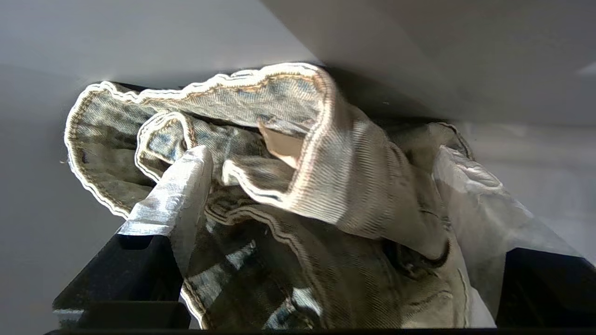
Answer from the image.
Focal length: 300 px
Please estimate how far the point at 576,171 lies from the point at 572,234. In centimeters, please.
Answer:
4.4 centimeters or so.
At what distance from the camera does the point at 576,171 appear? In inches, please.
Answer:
It's 7.8 inches away.
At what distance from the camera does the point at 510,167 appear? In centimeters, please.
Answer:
The depth is 21.1 centimeters.
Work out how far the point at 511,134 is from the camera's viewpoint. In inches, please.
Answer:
About 7.9 inches from the camera.
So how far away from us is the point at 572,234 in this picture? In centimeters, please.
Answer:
It's 20.6 centimeters away.
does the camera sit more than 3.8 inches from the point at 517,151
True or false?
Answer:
True
